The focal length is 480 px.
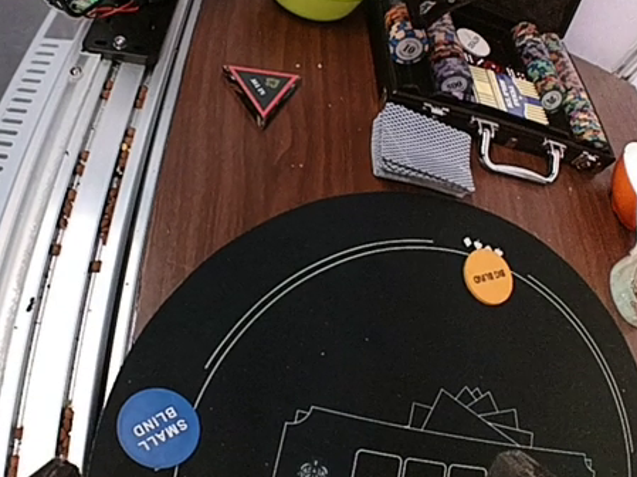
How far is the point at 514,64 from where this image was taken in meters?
0.528

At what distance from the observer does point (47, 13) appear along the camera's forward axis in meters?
0.368

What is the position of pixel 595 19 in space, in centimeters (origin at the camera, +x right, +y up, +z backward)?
(46.0, 35.3, -64.7)

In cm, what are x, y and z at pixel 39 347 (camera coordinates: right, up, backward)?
(-16.9, -6.7, -25.5)

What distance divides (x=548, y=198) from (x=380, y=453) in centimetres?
31.2

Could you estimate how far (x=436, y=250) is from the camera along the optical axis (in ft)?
1.236

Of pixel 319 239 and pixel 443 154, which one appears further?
pixel 443 154

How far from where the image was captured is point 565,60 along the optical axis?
0.527m

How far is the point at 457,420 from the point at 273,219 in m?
0.196

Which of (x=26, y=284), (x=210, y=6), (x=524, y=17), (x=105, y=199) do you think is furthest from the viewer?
(x=524, y=17)

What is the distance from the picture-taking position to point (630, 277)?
1.337 feet

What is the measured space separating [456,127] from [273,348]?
10.59 inches

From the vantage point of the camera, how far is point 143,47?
0.370m

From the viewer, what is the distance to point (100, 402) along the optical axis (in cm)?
25.8

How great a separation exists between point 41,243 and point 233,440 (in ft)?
0.583

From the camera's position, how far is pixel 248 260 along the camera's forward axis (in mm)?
324

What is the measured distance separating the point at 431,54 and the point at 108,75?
307 mm

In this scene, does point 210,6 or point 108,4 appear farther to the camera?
point 210,6

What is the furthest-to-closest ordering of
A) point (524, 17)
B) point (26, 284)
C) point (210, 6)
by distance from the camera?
point (524, 17), point (210, 6), point (26, 284)

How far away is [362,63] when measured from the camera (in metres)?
0.456

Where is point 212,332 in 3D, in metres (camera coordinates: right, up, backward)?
(-0.066, -0.059, -0.294)

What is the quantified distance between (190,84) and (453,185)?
23.4 centimetres

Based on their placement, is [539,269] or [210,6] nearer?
[539,269]
